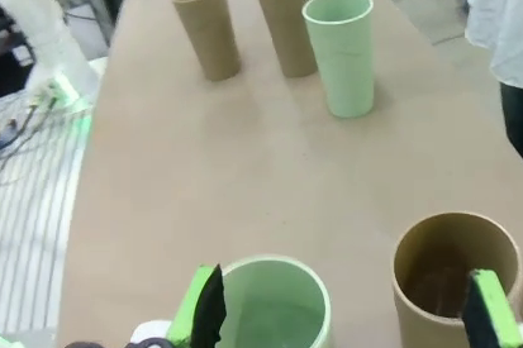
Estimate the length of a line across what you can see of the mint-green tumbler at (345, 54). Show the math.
Real span: about 7.5 cm
Edges: (314, 54), (372, 54)
Span in the image = 372 - 314 = 58 px
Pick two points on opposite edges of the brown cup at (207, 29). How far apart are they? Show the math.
Real span: about 7.1 cm
Edges: (188, 36), (230, 22)
Span in the image = sqrt((230 - 188)^2 + (36 - 22)^2) = 44 px
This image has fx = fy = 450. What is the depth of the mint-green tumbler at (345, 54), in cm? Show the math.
Distance from the camera = focal length * real span / span in the image = 450 * 7.5 / 58 = 58.2 cm
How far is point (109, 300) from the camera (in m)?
0.471
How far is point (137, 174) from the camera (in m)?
0.624
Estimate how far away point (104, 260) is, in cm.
51.7
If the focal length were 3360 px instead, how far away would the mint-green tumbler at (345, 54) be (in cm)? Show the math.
Distance from the camera = focal length * real span / span in the image = 3360 * 7.5 / 58 = 434.5 cm
